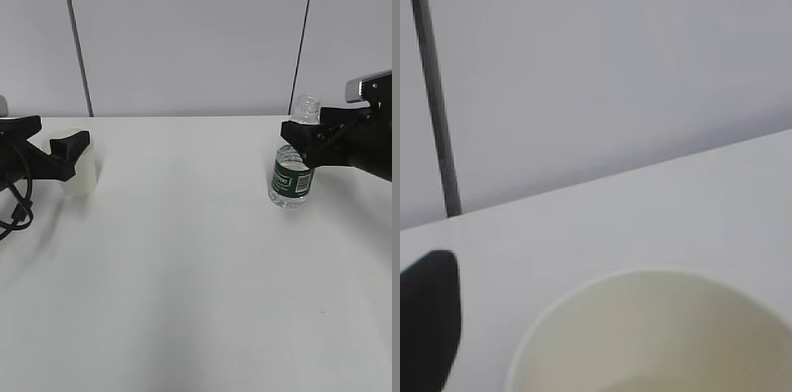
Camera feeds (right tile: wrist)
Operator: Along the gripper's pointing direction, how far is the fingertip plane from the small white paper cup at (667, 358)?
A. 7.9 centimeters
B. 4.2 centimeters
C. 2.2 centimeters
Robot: B
